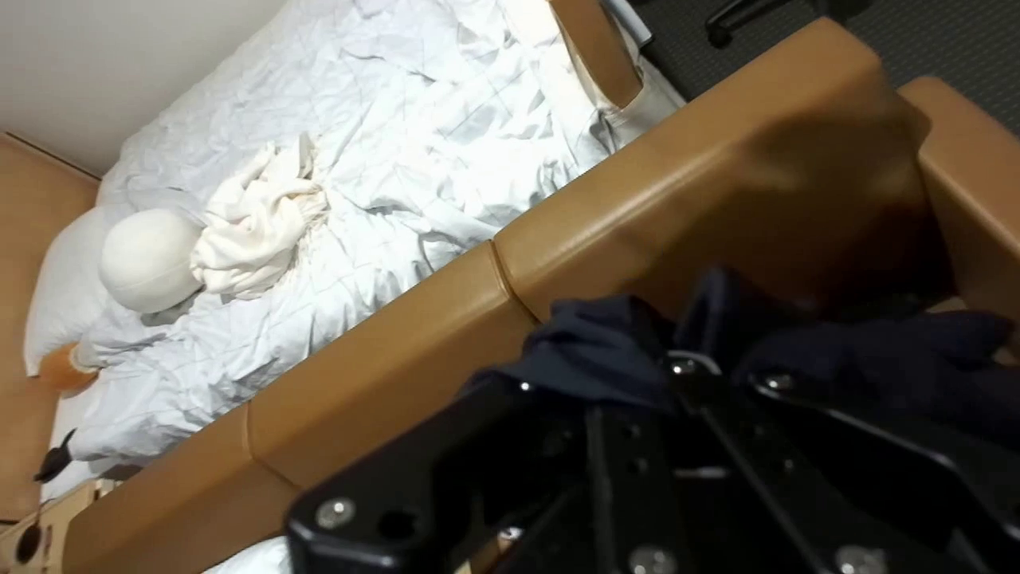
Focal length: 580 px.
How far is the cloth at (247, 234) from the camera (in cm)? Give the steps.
Real size ≈ 52.7 cm
Endpoints: (210, 292), (310, 140)
Size in the image = sqrt((310 - 210)^2 + (292 - 140)^2) = 182 px
Distance from the camera = focal length * real size / size in the image = 580 * 52.7 / 182 = 167.9 cm
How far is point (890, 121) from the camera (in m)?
0.820
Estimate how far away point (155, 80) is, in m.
2.429
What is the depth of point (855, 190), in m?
0.886
